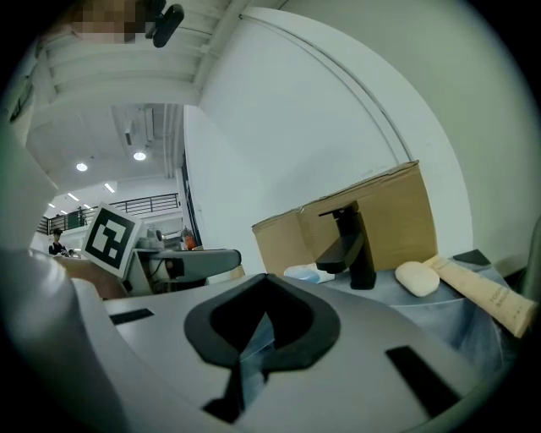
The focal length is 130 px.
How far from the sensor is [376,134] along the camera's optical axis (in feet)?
0.69

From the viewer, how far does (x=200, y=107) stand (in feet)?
3.87

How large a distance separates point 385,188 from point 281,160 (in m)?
0.34

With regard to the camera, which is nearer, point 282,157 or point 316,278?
point 316,278

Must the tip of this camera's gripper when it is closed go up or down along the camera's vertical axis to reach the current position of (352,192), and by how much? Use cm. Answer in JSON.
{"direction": "up", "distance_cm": 10.3}

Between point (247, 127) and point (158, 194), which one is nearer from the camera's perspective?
point (247, 127)

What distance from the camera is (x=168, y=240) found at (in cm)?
105.9

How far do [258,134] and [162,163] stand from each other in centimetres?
656.9

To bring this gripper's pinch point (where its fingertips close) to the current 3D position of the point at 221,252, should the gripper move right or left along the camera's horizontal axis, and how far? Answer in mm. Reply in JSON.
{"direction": "left", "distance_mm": 51}

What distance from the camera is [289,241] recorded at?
0.43 meters

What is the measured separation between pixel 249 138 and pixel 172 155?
5.82 metres

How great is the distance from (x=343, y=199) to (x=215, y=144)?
103.1 centimetres

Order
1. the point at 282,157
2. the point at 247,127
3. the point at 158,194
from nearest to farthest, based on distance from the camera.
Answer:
the point at 282,157, the point at 247,127, the point at 158,194

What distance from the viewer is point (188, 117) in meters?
1.84

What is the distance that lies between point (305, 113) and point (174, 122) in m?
4.99

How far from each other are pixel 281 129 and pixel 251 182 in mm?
279

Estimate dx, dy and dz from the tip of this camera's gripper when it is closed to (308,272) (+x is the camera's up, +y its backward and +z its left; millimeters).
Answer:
(-83, -173, -99)

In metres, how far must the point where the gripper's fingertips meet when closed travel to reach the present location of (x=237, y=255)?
0.06

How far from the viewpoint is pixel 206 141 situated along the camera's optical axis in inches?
42.32

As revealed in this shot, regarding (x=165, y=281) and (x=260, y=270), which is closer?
(x=165, y=281)

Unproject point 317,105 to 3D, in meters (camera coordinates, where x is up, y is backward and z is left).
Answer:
(0.325, -0.297, -0.141)

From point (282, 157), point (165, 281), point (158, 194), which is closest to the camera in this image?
point (165, 281)

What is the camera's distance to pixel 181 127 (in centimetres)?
327.7

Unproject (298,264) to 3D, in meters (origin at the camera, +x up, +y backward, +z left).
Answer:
(-0.168, -0.414, -0.099)

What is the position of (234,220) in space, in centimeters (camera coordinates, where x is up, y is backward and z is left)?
(-3.5, -82.4, 23.2)

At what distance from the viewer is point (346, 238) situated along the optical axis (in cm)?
19.2

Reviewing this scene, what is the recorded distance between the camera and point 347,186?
0.961ft
